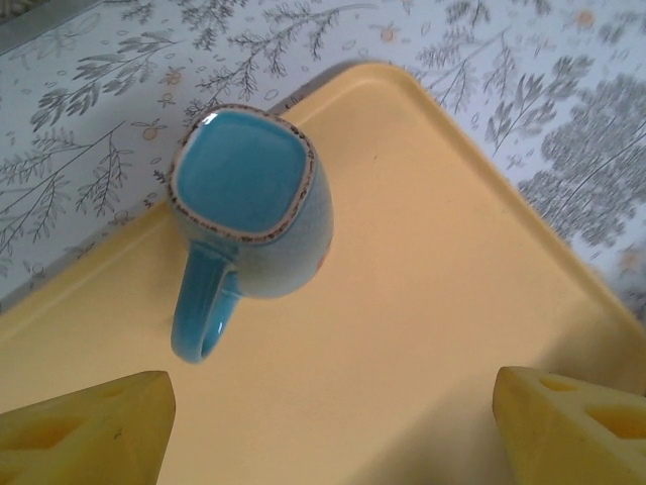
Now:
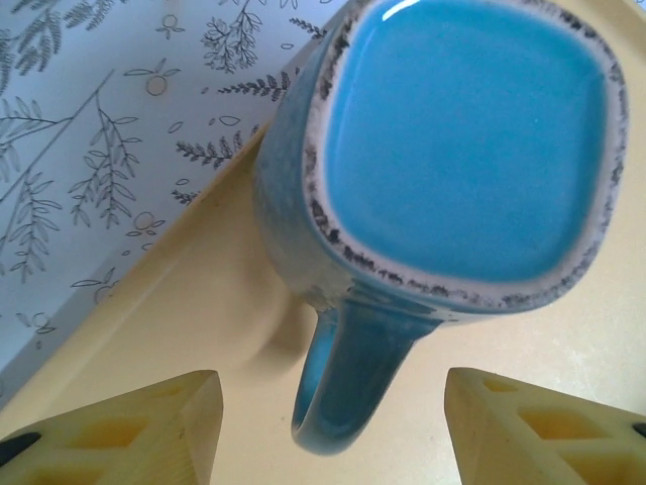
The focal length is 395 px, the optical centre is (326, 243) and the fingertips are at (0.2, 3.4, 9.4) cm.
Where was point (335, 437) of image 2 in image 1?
[192, 337]
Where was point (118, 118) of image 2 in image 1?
[121, 150]
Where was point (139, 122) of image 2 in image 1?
[134, 154]
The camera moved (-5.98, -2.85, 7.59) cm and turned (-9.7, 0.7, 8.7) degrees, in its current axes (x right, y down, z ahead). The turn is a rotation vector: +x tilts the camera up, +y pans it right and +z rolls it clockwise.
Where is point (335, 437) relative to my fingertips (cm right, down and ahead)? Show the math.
In image 1: (192, 337)
Lens distortion: small
With the camera's turn undone = (192, 337) rotated by (9.7, -0.7, -8.7) degrees = (201, 288)
Disparity in y = 288 − 437 = -149 px
Pixels from centre = 288 − 243 = 45 px
Depth = (focal length × move down − pixels from centre × move ahead) ÷ disparity = (395 × (-2.85) − 45 × 7.59) ÷ (-149) = (-1125.75 − 341.55) ÷ (-149) = -1467.3 ÷ (-149) = 9.8 cm
Right of the camera = (x − centre x) × depth ÷ focal length = (335 − 326) × 9.8 ÷ 395 = 0.2 cm
Down from the camera = (y − centre y) × depth ÷ focal length = (437 − 243) × 9.8 ÷ 395 = 4.8 cm
Offset = (right, down, depth) − fingertips = (0.2, 4.8, 9.8) − (0.2, 3.4, 9.4) = (0.0, 1.4, 0.4) cm
Between the fingers? maybe
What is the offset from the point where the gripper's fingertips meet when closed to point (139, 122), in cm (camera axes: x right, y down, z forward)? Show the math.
In image 1: (134, 154)
Lens distortion: small
With the camera's turn undone = (134, 154) rotated by (9.7, -0.7, -8.7) degrees = (101, 113)
Disparity in x = 101 − 139 = -38 px
Pixels from centre = 101 − 326 = -225 px
Depth = (focal length × move right − pixels from centre × move ahead) ÷ disparity = (395 × (-5.98) − (-225) × 7.59) ÷ (-38) = (-2362.1 − (-1707.75)) ÷ (-38) = -654.35 ÷ (-38) = 17.2 cm
Right of the camera = (x − centre x) × depth ÷ focal length = (139 − 326) × 17.2 ÷ 395 = -8.1 cm
Down from the camera = (y − centre y) × depth ÷ focal length = (122 − 243) × 17.2 ÷ 395 = -5.3 cm
Offset = (right, down, depth) − fingertips = (-8.1, -5.3, 17.2) − (0.2, 3.4, 9.4) = (-8.3, -8.7, 7.8) cm
Between the fingers? no
